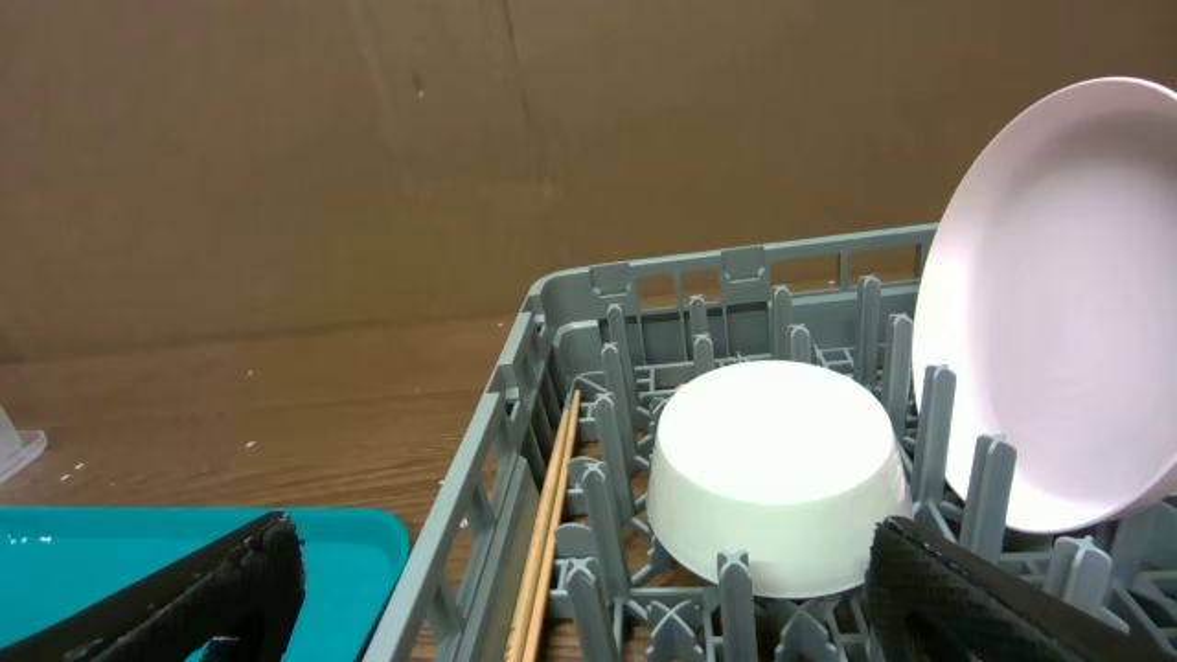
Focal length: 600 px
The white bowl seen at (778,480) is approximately 102 millimeters in width.
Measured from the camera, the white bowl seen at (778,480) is 226 millimeters away.
